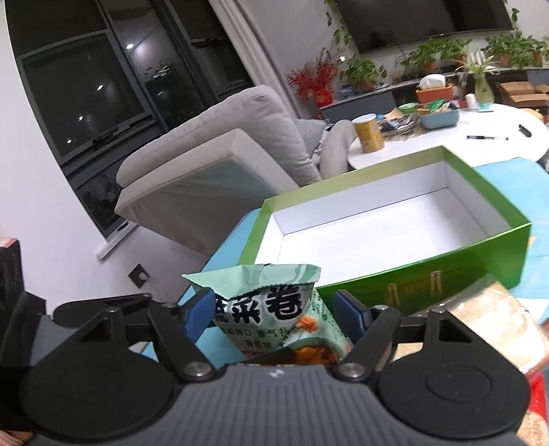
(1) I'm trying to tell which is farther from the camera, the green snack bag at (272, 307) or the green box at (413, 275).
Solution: the green box
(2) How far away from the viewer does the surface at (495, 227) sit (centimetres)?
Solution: 19.2 centimetres
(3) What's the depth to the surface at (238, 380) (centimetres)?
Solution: 5.1 centimetres
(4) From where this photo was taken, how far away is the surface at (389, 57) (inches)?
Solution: 71.0 inches
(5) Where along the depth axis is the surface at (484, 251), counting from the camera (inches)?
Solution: 5.8 inches
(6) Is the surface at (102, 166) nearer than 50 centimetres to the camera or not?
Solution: no
